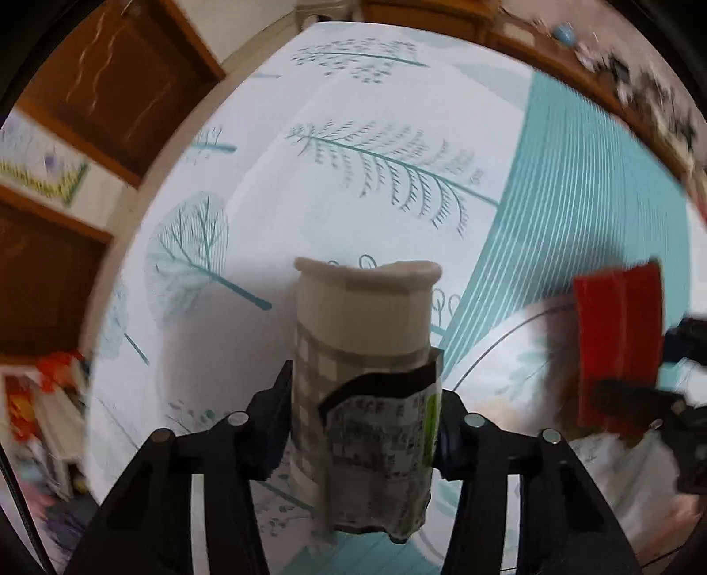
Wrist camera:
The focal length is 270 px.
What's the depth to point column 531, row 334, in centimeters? 12.4cm.
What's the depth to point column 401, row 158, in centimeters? 14.9cm.
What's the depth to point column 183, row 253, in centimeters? 16.5cm.
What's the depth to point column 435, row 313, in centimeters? 13.4cm.
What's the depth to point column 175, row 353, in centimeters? 15.5cm.
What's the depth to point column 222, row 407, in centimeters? 14.5cm.
